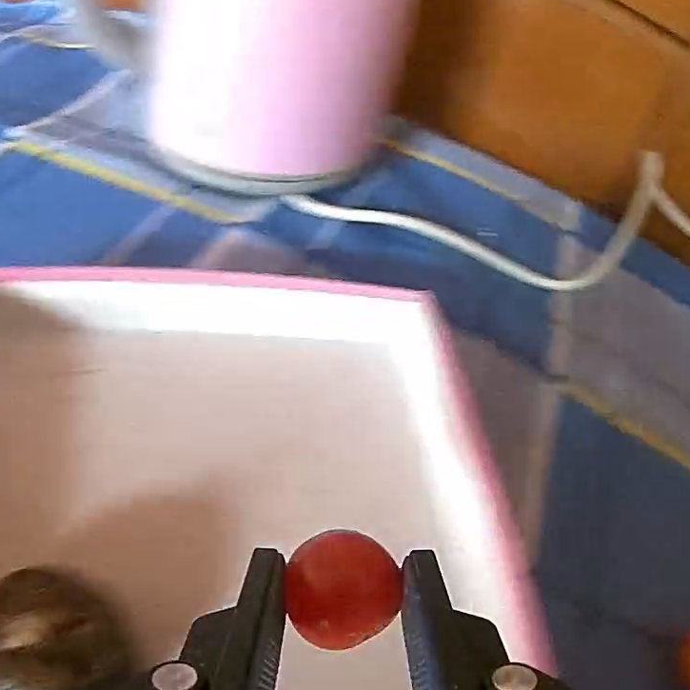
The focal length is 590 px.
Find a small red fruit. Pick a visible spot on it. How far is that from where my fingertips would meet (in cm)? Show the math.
Where the fingertips would meet: at (338, 564), depth ≈ 13.1 cm
Small red fruit: at (342, 583), depth ≈ 10.4 cm
Forward = object depth - fingertip depth = 10.4 - 13.1 = -2.7 cm
Right of the fingertips ≈ 0.1 cm
Down from the fingertips ≈ -0.3 cm
Total distance = √(forward² + right² + down²) = √((-2.7)² + 0.1² + (-0.3)²) = 2.7 cm
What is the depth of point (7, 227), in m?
0.250
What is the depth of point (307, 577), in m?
0.106
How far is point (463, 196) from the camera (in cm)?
35.9
